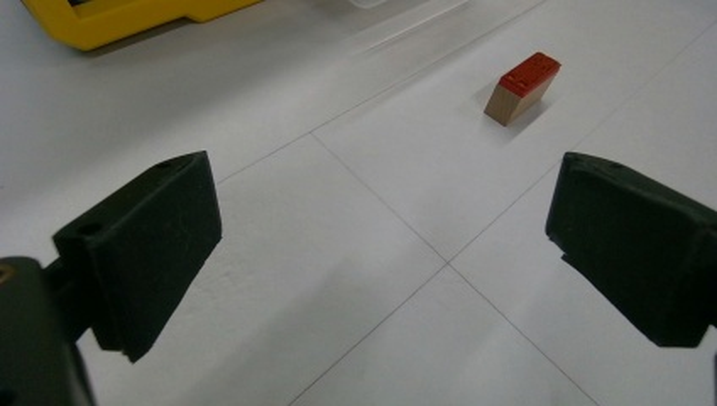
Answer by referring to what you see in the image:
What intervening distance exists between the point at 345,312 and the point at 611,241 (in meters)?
0.09

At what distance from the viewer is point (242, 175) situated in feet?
0.54

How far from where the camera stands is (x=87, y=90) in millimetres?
191

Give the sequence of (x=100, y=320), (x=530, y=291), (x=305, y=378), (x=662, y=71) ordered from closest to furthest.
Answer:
(x=100, y=320) → (x=305, y=378) → (x=530, y=291) → (x=662, y=71)

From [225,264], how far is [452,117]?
0.434 ft

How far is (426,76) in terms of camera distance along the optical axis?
210 mm

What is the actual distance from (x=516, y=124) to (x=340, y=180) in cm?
10.0

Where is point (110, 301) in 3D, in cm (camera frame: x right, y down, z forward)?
(-4.1, 1.7, 6.0)

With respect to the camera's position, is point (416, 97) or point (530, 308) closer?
point (530, 308)

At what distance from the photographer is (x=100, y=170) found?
16.1 centimetres

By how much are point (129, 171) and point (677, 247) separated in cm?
18.5

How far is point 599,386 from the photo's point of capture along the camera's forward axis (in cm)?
12.3

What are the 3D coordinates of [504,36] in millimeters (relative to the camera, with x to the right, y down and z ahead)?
(97, -108, 237)

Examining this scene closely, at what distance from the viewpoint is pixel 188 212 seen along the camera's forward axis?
0.08m

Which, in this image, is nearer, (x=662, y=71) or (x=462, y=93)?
(x=462, y=93)

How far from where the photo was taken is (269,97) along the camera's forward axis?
0.19 meters

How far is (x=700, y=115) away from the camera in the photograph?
0.666ft
